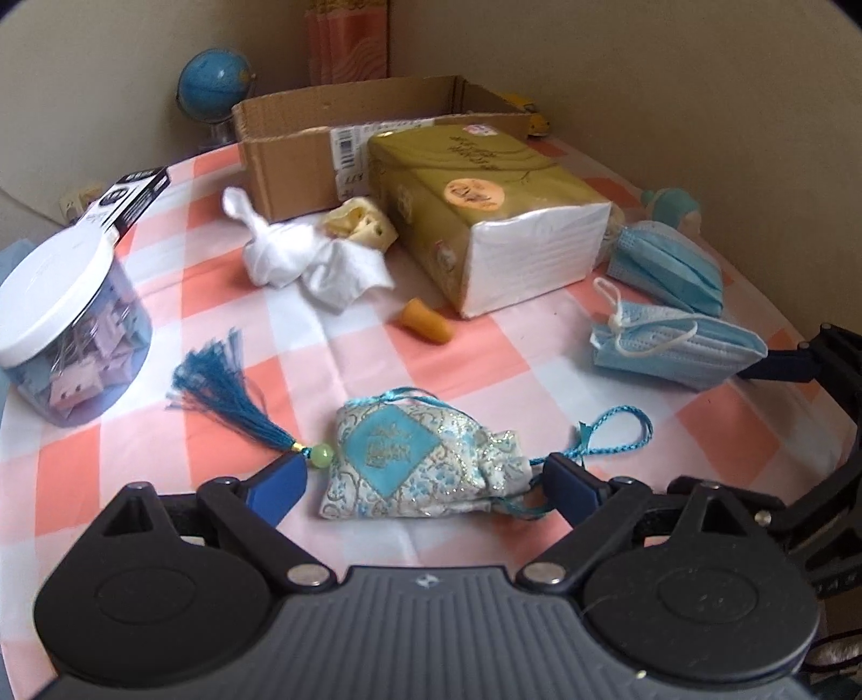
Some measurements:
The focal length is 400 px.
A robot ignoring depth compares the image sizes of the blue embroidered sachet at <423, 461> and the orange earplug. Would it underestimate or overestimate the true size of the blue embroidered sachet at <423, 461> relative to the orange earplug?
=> overestimate
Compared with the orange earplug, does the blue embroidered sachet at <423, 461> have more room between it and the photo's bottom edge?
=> no
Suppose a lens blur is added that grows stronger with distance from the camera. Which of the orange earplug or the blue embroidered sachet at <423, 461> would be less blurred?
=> the blue embroidered sachet
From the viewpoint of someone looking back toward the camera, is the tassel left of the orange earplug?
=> no
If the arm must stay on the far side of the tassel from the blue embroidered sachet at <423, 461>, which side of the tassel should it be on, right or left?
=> left
